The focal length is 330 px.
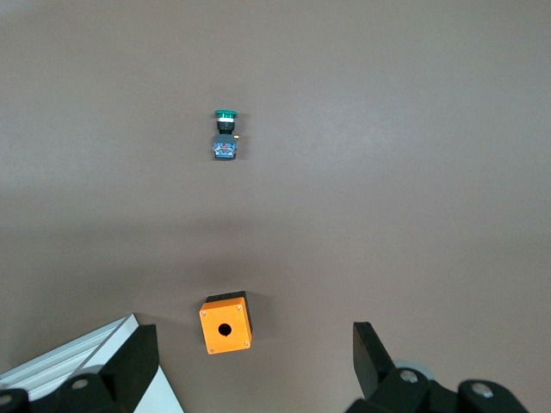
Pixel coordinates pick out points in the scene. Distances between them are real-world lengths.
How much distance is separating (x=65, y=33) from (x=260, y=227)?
18.31 inches

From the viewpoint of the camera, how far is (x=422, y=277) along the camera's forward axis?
1.977 feet

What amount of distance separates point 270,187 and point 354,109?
195 mm

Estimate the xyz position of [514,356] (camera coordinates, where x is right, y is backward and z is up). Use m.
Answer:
(0.445, -0.620, -0.280)

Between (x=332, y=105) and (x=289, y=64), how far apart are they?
0.326ft

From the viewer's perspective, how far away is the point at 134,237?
59.5cm

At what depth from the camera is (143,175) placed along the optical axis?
582mm

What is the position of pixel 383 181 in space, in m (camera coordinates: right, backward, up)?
(0.185, -0.583, 0.047)

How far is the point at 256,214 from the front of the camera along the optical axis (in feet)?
1.93

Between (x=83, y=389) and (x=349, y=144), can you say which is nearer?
(x=83, y=389)

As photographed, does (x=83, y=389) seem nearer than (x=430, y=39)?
Yes

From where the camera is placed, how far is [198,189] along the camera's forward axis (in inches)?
23.01

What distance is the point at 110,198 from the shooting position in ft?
1.93

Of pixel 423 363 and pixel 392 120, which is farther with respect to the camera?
pixel 423 363

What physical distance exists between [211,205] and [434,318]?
458 millimetres

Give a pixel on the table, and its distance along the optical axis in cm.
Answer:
(256,361), 62.3 cm

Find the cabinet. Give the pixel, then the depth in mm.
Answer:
(226, 323), 547 mm

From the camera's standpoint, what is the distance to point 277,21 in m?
0.55

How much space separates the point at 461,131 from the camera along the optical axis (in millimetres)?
572
